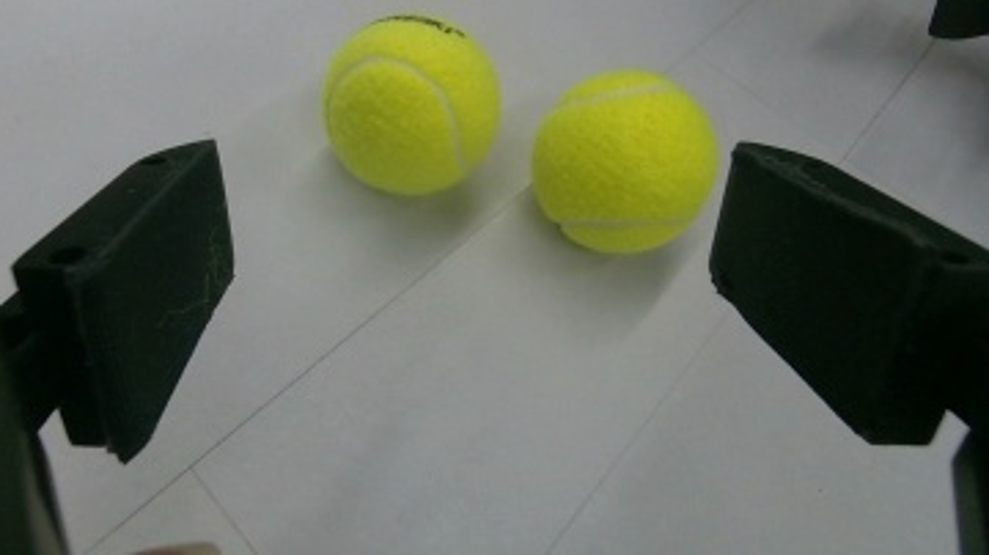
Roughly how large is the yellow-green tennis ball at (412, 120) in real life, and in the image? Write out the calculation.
Actual size ≈ 6.1 cm
Endpoints: (412, 17), (412, 193)
Apparent size = 193 - 17 = 176 px
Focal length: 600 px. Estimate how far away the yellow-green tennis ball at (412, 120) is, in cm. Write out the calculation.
Distance = focal length * actual size / apparent size = 600 * 6.1 / 176 = 20.8 cm
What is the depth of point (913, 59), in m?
0.349
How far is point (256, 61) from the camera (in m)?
0.269
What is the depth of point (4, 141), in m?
0.230
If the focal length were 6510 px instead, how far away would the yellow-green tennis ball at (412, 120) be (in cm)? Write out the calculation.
Distance = focal length * actual size / apparent size = 6510 * 6.1 / 176 = 225.6 cm
